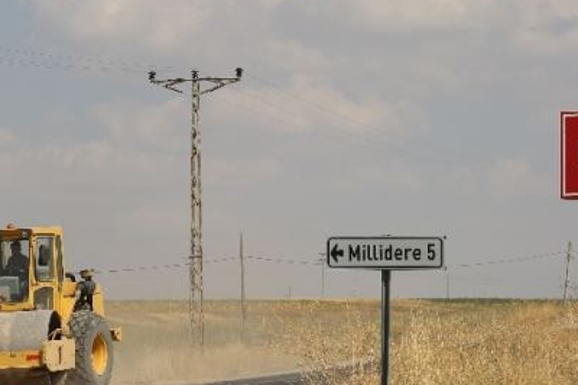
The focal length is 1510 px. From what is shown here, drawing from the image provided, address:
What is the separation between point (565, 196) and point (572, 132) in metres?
1.36

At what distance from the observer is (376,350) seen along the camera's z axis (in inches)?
776

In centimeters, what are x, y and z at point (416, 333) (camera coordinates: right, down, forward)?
(165, 181, 1948)

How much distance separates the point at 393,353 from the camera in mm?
19450

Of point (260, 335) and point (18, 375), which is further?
point (260, 335)

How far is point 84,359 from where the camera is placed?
27.8 meters

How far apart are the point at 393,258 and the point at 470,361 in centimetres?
324

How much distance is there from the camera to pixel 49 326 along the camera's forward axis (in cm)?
2715

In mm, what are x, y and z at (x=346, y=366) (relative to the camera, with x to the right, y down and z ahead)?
(701, 2132, 18574)

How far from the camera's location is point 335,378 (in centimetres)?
1822

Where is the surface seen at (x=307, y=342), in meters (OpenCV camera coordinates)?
(0.23, 1.92, 19.50)

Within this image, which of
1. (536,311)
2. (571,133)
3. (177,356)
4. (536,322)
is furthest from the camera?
(536,311)

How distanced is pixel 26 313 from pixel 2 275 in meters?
1.85

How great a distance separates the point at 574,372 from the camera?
19402mm

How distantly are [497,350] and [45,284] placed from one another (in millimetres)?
10247

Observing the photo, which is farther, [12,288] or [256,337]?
[256,337]

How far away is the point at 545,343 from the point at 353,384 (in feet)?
12.6

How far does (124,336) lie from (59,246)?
17.5 metres

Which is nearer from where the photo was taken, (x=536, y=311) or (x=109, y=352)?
(x=109, y=352)

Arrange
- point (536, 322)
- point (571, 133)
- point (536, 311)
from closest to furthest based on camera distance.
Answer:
point (536, 322), point (571, 133), point (536, 311)

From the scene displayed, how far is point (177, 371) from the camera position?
125 feet

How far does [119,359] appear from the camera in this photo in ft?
129

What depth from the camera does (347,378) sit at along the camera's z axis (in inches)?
722
